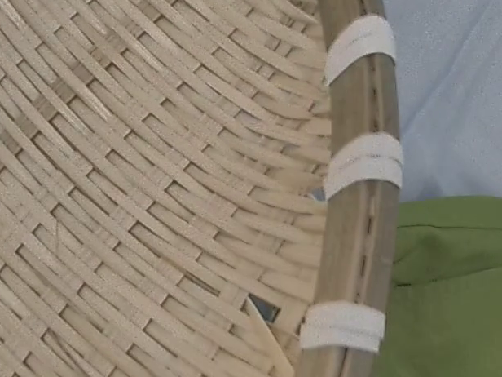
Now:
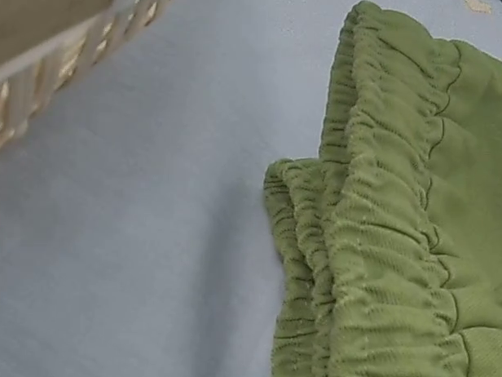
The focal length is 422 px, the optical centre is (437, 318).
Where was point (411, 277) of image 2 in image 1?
moved
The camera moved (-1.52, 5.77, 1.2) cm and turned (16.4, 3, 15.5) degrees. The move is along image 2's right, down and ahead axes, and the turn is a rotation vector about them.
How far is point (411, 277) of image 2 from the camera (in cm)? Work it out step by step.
In image 1: it moved, so can't triangulate
Depth ~ 8.9 cm
